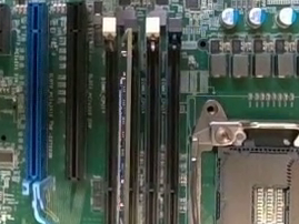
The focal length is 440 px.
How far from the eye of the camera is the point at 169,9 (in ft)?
0.729

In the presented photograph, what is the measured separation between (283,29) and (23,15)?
0.131 meters

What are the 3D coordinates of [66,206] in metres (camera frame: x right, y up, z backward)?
(-0.044, -0.050, -0.227)

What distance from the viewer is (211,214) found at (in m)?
0.226

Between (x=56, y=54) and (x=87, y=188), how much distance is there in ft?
0.236

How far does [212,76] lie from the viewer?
223mm

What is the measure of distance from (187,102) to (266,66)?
41mm

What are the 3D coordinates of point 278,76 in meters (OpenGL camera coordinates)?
(0.062, 0.017, -0.223)

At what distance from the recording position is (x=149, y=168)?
0.224 m

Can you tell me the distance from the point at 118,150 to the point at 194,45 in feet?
0.213

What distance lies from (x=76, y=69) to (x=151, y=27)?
0.143 ft

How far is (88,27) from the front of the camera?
22.2cm

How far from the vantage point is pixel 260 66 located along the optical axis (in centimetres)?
21.8

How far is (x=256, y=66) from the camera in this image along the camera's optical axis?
0.715 feet

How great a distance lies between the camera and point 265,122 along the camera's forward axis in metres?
0.222

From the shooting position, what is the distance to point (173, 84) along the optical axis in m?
0.221

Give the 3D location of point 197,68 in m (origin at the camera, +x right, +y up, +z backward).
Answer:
(0.023, 0.022, -0.223)

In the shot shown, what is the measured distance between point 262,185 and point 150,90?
0.072 metres
